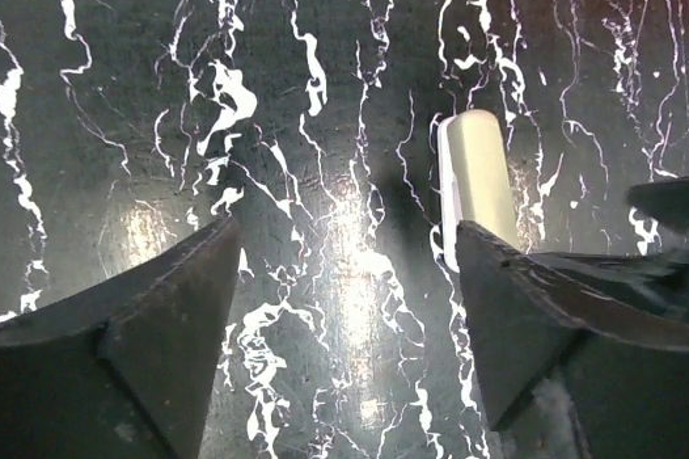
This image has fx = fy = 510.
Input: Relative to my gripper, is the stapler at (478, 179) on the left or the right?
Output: The answer is right.
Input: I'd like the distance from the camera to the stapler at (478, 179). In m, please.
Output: Roughly 0.308 m.
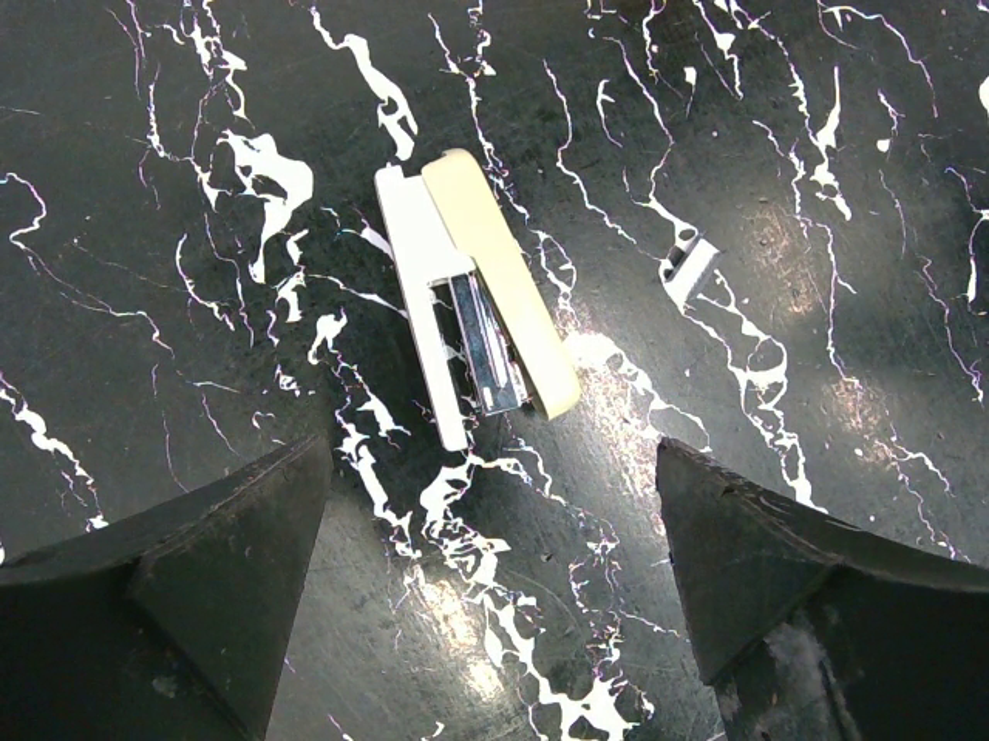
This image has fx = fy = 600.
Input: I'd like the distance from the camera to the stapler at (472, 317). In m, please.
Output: Roughly 0.217 m.
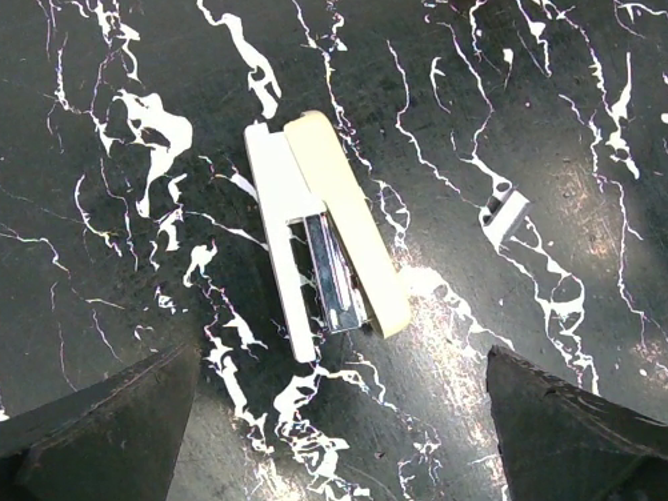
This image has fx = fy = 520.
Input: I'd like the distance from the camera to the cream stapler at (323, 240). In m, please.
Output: Roughly 0.224 m.
